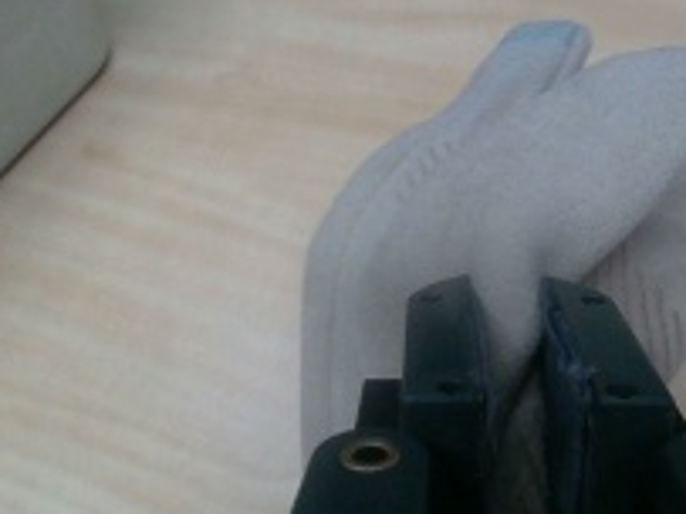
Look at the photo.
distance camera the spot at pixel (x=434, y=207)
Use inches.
Somewhere near 6.4 inches.
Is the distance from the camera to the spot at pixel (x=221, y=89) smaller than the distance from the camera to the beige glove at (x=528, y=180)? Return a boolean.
false
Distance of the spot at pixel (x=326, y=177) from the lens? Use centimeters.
Somewhere near 27.4 centimeters.
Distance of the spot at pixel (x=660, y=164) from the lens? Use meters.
0.151 meters.
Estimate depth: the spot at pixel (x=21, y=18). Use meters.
I'd say 0.296 meters.
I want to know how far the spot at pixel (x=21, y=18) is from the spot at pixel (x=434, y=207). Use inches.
Approximately 8.2 inches.
